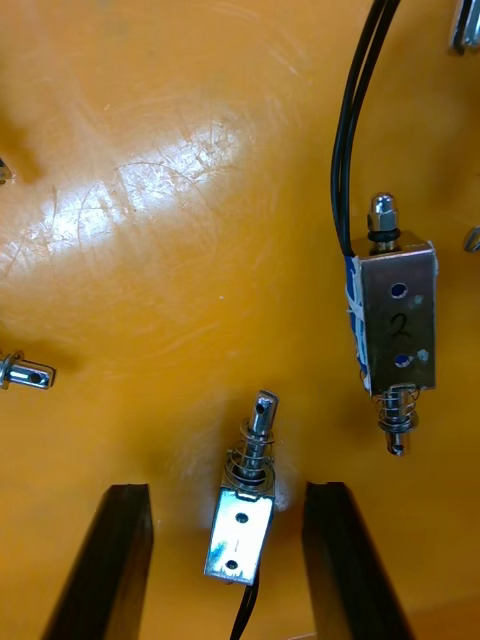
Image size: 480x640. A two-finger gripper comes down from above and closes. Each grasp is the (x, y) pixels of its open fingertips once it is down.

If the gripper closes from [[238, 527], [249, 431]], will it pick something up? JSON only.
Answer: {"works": false, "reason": "too_narrow"}

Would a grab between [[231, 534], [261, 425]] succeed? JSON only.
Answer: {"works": false, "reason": "too_narrow"}

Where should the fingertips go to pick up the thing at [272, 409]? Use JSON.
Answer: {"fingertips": [[175, 468], [314, 485]]}

